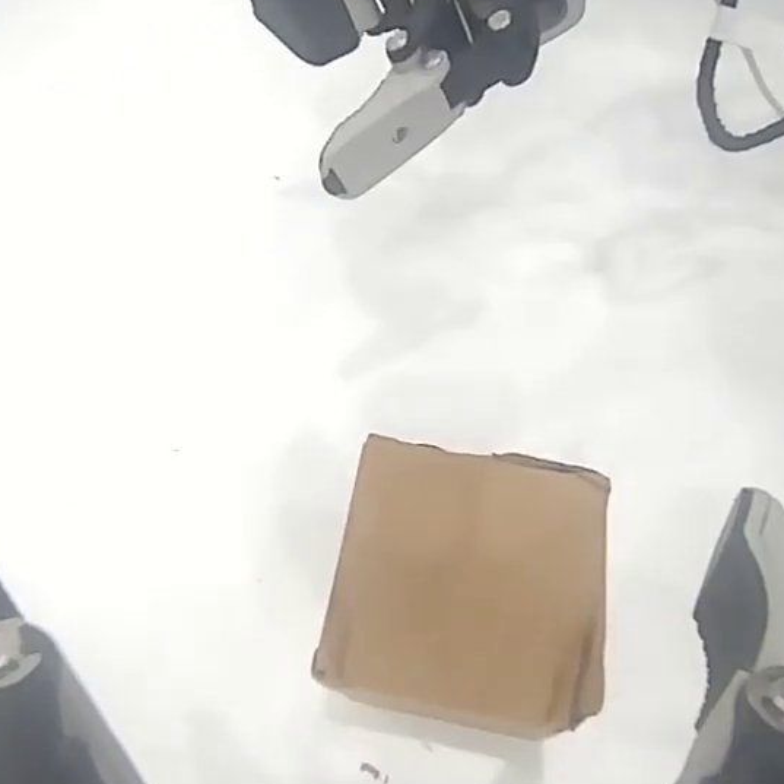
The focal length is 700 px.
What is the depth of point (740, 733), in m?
0.080
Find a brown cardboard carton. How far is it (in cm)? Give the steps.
Pixel: (466, 587)
Edge pixels: (448, 721), (506, 454)
Apparent span = sqrt((506 - 448)^2 + (721 - 454)^2) = 273 px
True span ≈ 8.3 cm
Distance = focal length * true span / apparent span = 700 * 8.3 / 273 = 21.3 cm
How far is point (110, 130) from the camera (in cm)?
41.7
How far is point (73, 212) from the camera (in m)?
0.392
